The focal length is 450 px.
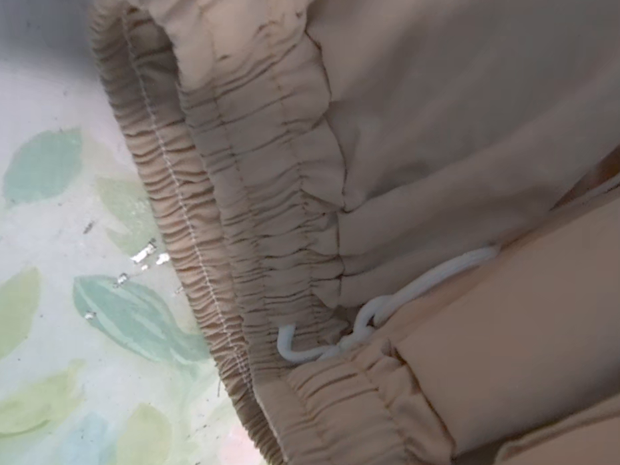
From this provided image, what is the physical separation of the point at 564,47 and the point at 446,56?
0.05 m

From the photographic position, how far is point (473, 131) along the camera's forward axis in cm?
15.6

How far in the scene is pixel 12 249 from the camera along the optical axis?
0.14m

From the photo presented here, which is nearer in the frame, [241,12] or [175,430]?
[241,12]

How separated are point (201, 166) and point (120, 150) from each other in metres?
0.03

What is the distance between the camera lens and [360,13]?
129 millimetres

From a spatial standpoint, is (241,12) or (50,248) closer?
(241,12)

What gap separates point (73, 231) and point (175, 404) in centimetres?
9.3

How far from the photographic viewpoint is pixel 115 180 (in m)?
0.14

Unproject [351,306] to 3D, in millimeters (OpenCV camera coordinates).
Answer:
(15, 25, 158)

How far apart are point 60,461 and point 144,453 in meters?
0.03

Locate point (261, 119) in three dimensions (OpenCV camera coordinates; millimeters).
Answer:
(-13, -29, 126)

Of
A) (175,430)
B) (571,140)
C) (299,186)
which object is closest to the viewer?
(299,186)

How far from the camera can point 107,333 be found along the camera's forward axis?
0.17 m

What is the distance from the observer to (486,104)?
0.509 ft

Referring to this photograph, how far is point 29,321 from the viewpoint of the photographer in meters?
0.15

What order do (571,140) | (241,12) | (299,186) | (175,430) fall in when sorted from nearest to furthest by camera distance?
(241,12), (299,186), (571,140), (175,430)

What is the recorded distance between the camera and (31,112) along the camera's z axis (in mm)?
121

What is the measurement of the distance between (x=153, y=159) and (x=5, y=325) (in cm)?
7.3

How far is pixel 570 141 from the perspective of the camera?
6.55 inches

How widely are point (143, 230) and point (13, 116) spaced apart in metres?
0.05

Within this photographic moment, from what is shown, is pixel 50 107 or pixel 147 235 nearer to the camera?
pixel 50 107

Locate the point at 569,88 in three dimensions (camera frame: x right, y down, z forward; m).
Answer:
(0.097, -0.050, 0.165)
